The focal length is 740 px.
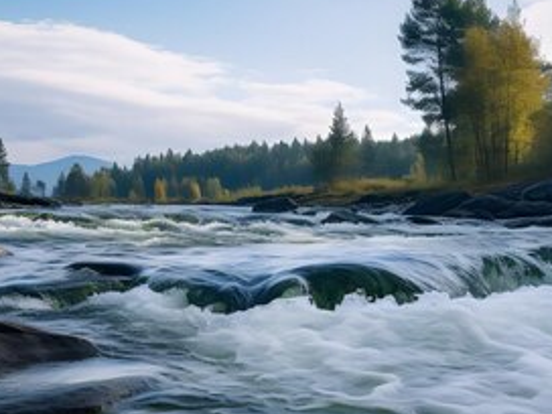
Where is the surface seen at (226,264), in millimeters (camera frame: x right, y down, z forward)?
(-885, 1051, 13305)

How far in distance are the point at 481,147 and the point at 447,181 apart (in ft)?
11.7

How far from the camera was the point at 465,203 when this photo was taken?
33.7m

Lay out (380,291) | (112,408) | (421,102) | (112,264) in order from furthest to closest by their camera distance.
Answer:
(421,102), (112,264), (380,291), (112,408)

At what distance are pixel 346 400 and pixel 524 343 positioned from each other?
3.20 m

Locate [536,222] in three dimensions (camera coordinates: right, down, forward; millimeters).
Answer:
(9316, 556, 26161)

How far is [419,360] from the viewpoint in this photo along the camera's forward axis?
740 centimetres

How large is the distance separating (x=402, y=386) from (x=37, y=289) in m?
6.17

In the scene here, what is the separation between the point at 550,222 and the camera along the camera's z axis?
25744 mm

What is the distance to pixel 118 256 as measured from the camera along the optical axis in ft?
50.3

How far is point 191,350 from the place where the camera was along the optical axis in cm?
773

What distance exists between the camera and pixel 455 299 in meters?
10.8

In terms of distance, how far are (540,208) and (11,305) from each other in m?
25.5

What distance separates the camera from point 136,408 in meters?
5.59

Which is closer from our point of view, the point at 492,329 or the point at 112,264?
the point at 492,329

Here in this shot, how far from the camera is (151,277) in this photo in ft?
37.8

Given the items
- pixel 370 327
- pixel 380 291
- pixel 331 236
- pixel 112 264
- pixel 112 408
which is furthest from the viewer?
pixel 331 236

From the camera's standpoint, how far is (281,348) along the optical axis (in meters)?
7.75

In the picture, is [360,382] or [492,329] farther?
[492,329]

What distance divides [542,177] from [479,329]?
119ft

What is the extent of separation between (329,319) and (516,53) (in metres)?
43.8

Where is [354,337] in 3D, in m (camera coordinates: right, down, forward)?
(0.88, 1.47, 8.20)

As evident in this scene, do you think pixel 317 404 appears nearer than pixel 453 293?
Yes
